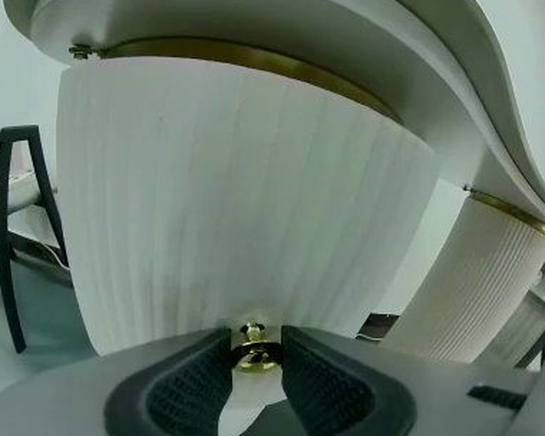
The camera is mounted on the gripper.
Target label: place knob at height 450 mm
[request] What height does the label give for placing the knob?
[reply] 450 mm
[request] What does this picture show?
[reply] A gripper with two dark textured fingers is at a shiny gold-coloured knob on a pale ribbed piece of furniture, with a dark-legged seat or stand off to the left.
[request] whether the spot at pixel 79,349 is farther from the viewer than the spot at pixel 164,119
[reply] Yes
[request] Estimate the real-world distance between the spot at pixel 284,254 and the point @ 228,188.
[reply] Looks like 40mm.
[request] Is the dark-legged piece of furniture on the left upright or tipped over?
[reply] It is standing upright.
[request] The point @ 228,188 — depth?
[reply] It's about 87mm away.
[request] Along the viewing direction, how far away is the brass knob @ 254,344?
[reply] 96mm.
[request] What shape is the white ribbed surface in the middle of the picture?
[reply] It is curved, bulging outward like part of a cylinder.
